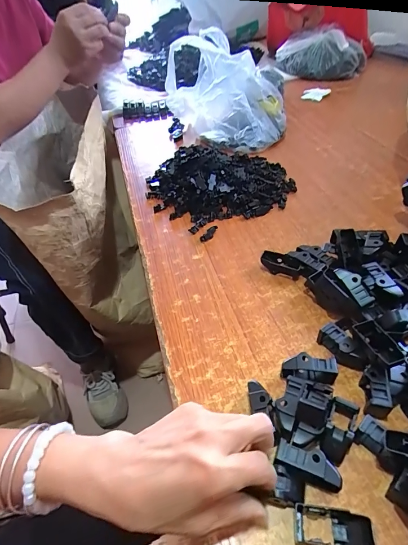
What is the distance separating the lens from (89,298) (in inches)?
25.24

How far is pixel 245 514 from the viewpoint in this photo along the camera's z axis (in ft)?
0.72

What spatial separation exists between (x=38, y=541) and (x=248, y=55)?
771 mm

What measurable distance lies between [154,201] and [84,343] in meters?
0.40

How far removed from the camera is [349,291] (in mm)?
346

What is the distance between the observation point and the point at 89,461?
0.740ft

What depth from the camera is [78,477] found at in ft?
0.71

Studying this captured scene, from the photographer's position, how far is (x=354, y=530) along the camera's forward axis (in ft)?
0.76

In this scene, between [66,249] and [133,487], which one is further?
[66,249]

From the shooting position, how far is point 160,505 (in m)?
0.20

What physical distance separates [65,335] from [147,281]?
1.345ft

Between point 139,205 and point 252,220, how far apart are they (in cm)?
18.4

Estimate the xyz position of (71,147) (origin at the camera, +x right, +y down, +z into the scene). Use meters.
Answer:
(-0.327, -0.309, 0.810)

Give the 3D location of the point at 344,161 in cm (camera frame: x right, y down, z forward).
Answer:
(25.7, -20.3, 60.0)

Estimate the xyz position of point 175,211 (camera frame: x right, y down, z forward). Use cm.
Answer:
(-4.5, -9.6, 51.4)

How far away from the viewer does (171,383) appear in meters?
0.32

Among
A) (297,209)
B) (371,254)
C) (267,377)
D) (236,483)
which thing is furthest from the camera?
(297,209)

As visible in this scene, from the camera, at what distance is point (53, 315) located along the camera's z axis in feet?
2.25

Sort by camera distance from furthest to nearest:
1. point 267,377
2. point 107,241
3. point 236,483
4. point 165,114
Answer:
1. point 165,114
2. point 107,241
3. point 267,377
4. point 236,483

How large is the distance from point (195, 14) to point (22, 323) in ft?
3.78

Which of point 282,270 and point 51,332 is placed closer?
point 282,270

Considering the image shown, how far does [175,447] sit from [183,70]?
1.00 m

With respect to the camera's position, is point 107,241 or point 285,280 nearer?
point 285,280
